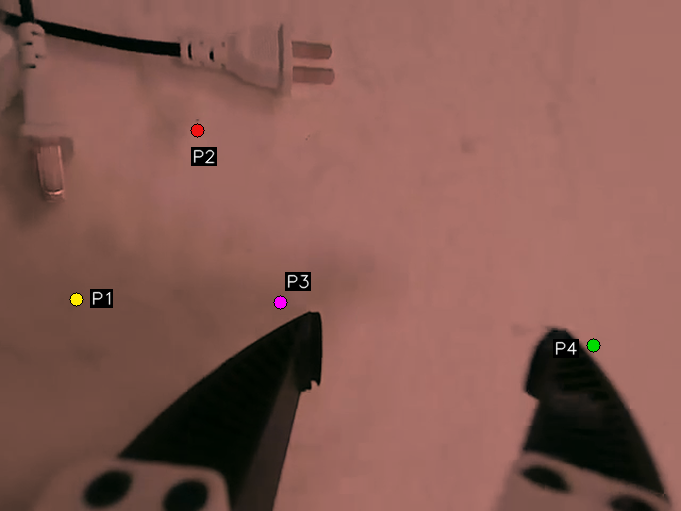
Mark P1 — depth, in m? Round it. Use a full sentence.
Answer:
The range from the camera to mark P1 is 0.15 metres.
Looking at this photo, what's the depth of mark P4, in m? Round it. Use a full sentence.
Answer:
By my estimate, mark P4 is 0.19 metres from the camera.
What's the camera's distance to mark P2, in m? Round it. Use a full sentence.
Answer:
Along the camera's viewing axis, mark P2 is 0.17 metres out.
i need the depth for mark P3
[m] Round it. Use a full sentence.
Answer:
From the viewpoint of this photo, mark P3 is 0.16 metres away.
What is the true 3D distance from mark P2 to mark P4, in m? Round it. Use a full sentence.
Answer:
In the real scene, mark P2 and mark P4 are separated by 0.17 metres, point to point.
